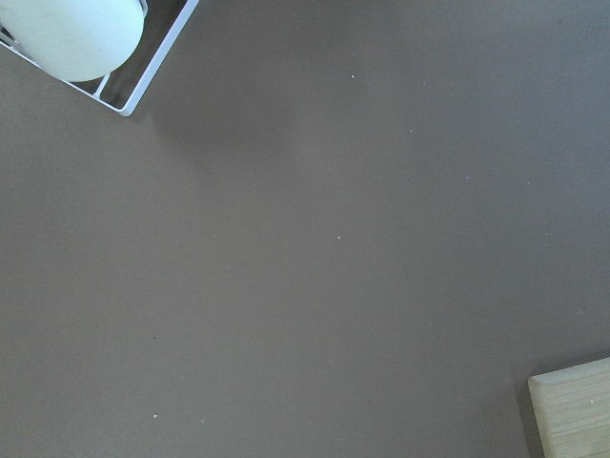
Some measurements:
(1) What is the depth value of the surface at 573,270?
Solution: 36.5 cm.
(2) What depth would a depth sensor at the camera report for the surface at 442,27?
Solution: Close to 37.1 cm.
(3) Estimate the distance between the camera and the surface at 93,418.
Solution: Its depth is about 35.4 cm.
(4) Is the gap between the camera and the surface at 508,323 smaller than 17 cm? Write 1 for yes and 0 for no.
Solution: 0
